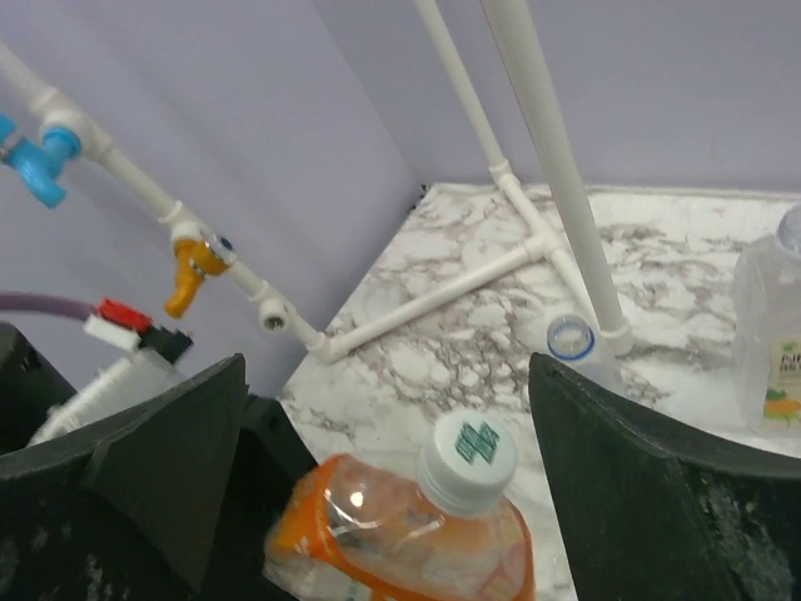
Prompt: what's the side-to-side gap from the fingers to the white cap
A: right by 0.03 metres
B: left by 0.03 metres
Response: A

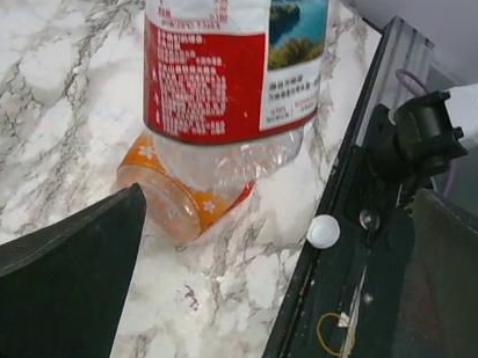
Prompt: what's the side-to-side gap from the fingers to the white cap
A: right by 0.04 metres
B: left by 0.04 metres
Response: A

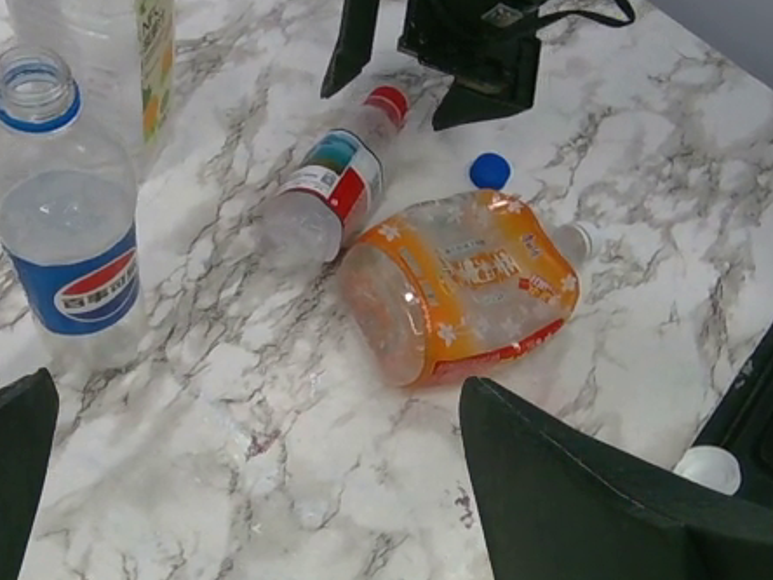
Prompt: what's the side-to-side gap from the fingers to the blue cap
A: right by 0.16 metres
B: left by 0.16 metres
Response: A

